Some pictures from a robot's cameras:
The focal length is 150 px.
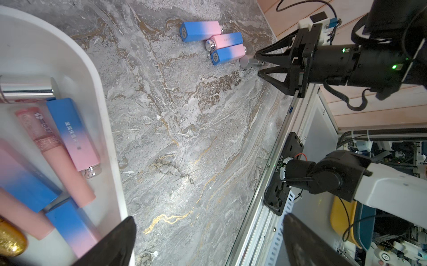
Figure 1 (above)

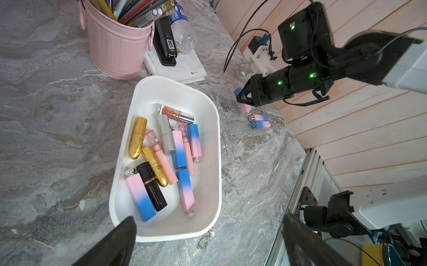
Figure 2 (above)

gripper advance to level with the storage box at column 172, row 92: 0.241 m.
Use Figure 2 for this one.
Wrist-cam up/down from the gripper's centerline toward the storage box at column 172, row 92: Up.
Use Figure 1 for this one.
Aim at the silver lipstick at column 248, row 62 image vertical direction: Up.
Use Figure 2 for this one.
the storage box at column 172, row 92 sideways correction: Left: 0.075 m.
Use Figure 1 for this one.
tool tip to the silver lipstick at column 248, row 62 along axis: 0.274 m.
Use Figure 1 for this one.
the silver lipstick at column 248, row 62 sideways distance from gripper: Right: 0.080 m.
